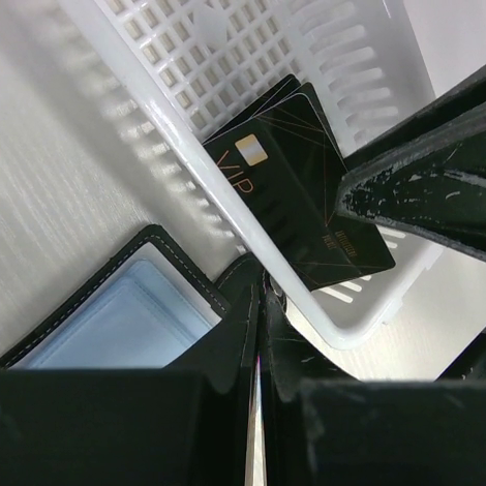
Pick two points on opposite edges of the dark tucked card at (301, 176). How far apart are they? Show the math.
Physical span ≈ 8.9 cm
Edges: (250, 106), (372, 273)
Span in the image = √((372 - 250)² + (273 - 106)²) = 207 px
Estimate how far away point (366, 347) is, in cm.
24.3
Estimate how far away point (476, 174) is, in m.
0.113
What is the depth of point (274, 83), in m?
0.173
